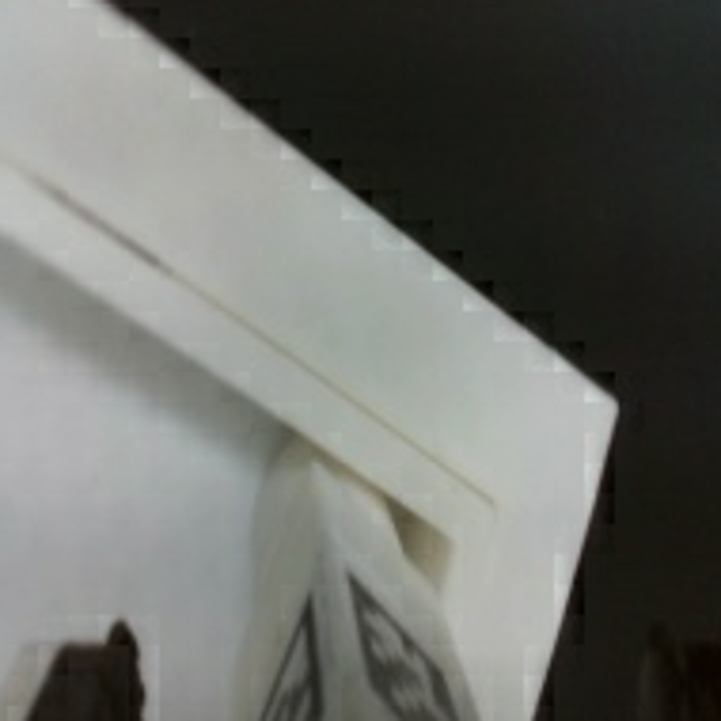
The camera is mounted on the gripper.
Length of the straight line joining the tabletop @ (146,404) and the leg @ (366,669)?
8 cm
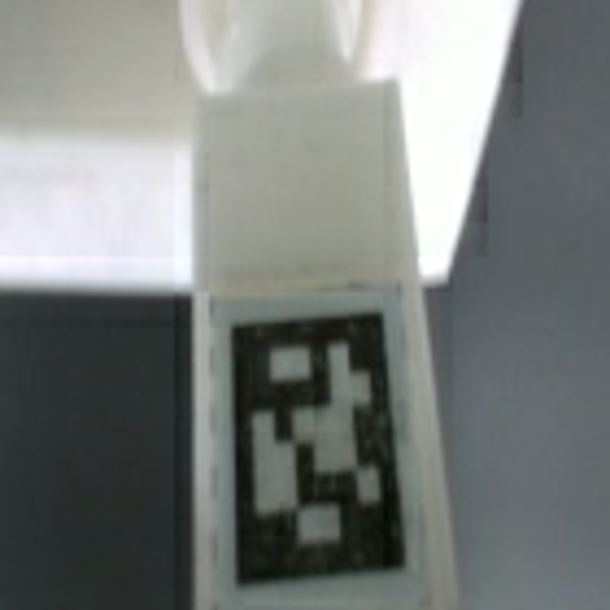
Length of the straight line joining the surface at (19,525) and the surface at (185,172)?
16 cm
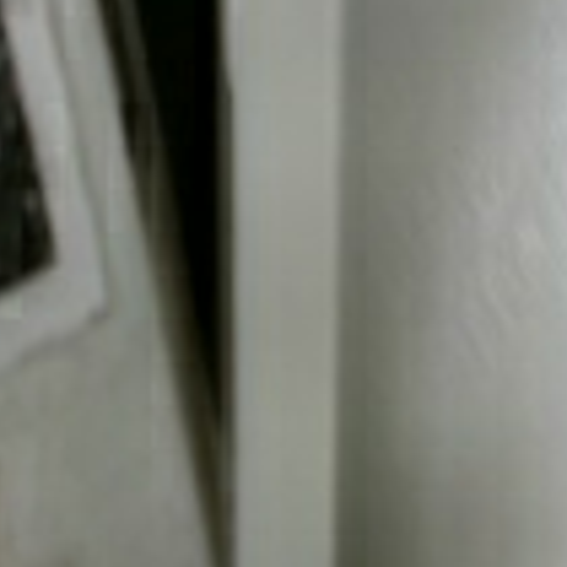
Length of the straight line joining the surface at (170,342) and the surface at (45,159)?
1 cm
